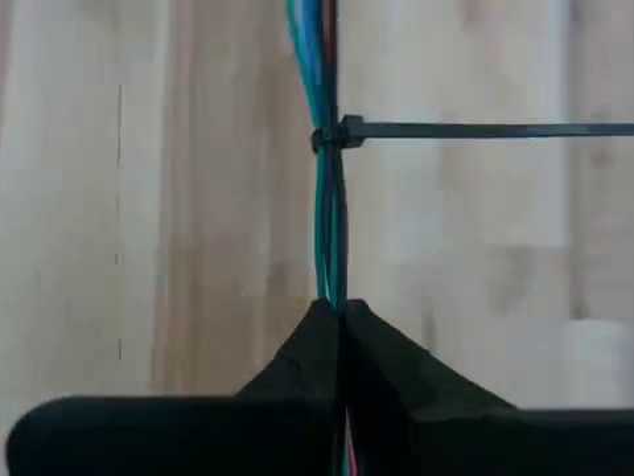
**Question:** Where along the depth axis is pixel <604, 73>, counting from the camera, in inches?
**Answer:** 8.3

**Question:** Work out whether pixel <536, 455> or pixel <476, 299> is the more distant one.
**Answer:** pixel <476, 299>

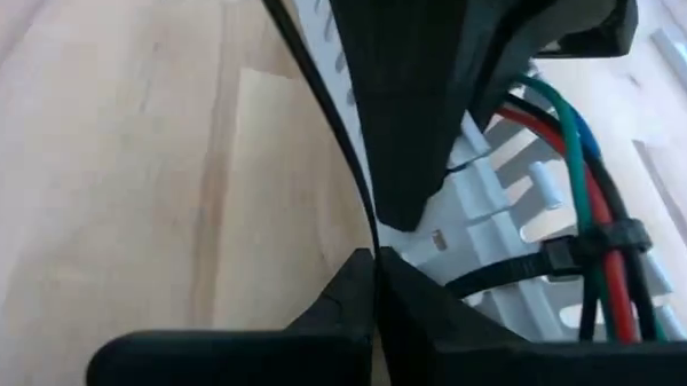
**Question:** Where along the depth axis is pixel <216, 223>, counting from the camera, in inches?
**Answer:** 4.1

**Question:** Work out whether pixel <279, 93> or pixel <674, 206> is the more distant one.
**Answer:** pixel <674, 206>

